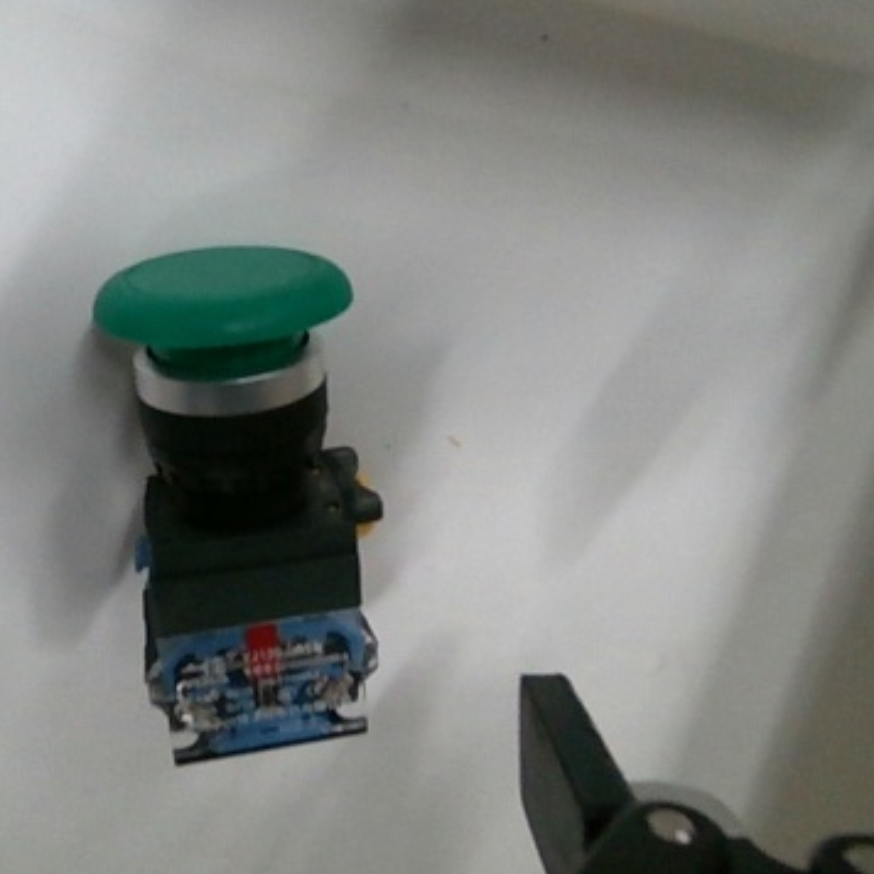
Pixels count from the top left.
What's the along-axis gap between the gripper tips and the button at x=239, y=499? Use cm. 0.8 centimeters.
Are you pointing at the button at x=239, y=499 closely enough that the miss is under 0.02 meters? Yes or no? No.
